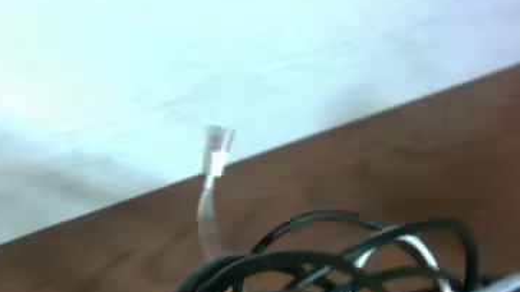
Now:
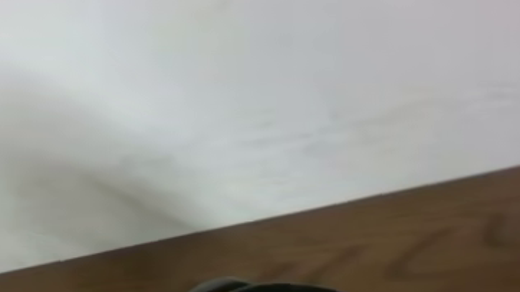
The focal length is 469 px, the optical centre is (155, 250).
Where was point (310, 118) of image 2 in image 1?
[118, 103]
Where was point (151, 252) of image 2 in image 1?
out of view
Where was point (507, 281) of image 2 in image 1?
[329, 235]
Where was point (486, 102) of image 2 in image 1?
[284, 73]
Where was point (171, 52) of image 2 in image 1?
out of view
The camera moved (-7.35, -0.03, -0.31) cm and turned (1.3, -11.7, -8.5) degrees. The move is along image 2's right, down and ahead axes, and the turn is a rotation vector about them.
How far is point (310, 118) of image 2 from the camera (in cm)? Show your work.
Match in image 1: (118, 103)
Lens distortion: small
Corrected for the turn = (118, 103) rotated by (-1.3, 11.7, 8.5) degrees = (235, 117)
Parallax in x = 235 − 310 = -75 px
Pixels from centre = 235 − 155 = 80 px
Depth = (focal length × move right − pixels from centre × move ahead) / parallax = (469 × (-7.35) − 80 × (-0.31)) / (-75) = (-3447.15 − (-24.8)) / (-75) = -3422.35 / (-75) = 45.6 cm
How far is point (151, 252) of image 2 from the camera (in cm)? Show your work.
Match in image 1: out of view, so can't triangulate
Depth by eye ≈ 56.5 cm
